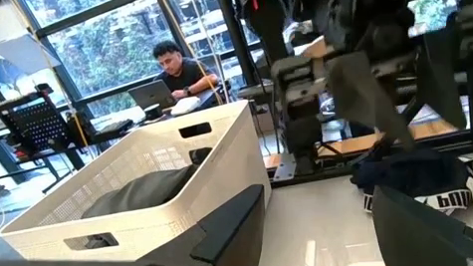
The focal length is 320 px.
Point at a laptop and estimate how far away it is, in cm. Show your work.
Position in the image: (149, 95)
Edges: (137, 103), (170, 90)
Apparent span = sqrt((170 - 137)^2 + (103 - 90)^2) = 35 px
Physical span ≈ 26.9 cm
Depth = focal length * physical span / apparent span = 320 * 26.9 / 35 = 245.9 cm
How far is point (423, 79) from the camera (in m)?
0.26
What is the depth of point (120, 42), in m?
3.46
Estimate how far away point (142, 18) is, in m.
3.35
